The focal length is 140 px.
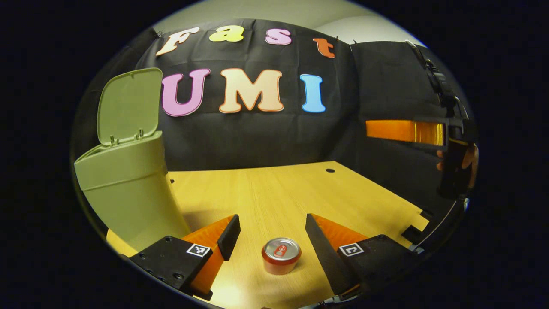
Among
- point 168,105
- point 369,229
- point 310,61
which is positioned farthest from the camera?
point 310,61

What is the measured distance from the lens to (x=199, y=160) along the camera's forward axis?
66.9 cm

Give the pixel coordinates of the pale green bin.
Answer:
(126, 188)

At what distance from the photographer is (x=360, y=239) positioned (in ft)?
0.240

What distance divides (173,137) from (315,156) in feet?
2.757

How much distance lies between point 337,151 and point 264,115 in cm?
54.6

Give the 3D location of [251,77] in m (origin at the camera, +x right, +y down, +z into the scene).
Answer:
(-0.126, -0.481, 0.613)

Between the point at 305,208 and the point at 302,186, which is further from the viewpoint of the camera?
the point at 302,186

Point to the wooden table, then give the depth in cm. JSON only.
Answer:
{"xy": [275, 193], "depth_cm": 48.5}

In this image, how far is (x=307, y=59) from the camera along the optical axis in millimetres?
632

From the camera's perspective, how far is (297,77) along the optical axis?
66.0 centimetres

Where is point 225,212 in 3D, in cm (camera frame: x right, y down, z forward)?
(-15.0, 19.4, 35.9)

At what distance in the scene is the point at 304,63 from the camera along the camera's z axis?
63.9cm

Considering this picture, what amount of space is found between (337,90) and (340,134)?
33.1 cm

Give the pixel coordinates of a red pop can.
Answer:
(281, 255)

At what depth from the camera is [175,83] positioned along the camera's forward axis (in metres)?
0.487

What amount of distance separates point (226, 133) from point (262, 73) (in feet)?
1.419

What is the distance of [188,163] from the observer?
656 millimetres

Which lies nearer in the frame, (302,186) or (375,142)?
(302,186)

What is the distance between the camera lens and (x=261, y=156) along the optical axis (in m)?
0.759
